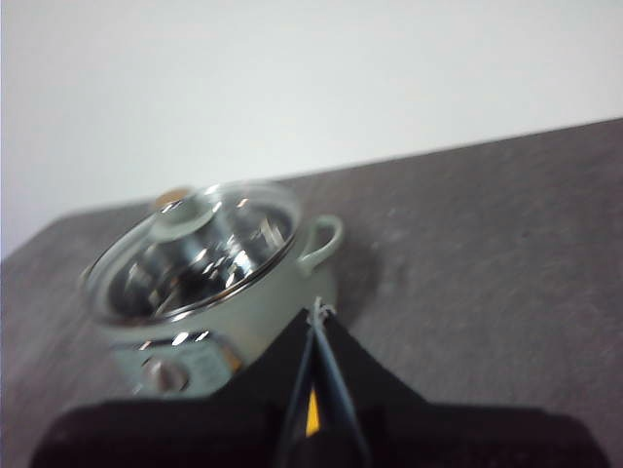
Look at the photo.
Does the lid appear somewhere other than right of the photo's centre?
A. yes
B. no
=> A. yes
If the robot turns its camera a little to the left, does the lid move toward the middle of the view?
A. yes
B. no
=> A. yes
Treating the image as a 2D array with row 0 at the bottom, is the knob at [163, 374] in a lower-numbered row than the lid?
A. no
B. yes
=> B. yes
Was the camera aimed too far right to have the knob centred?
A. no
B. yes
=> B. yes
